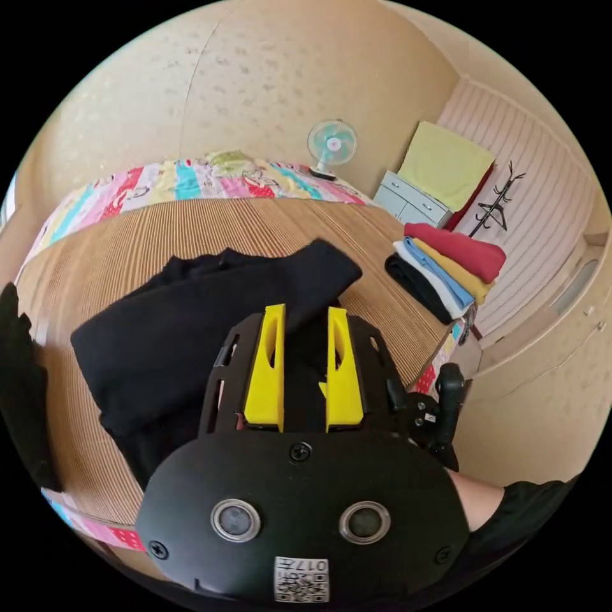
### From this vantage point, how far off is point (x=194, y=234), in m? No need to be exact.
0.48 metres

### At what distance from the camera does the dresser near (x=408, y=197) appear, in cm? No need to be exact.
182 centimetres

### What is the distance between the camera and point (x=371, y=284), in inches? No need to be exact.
23 inches

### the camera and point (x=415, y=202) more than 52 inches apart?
Yes

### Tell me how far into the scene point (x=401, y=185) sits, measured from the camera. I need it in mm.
1807 millimetres

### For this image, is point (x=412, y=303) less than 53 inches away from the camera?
Yes

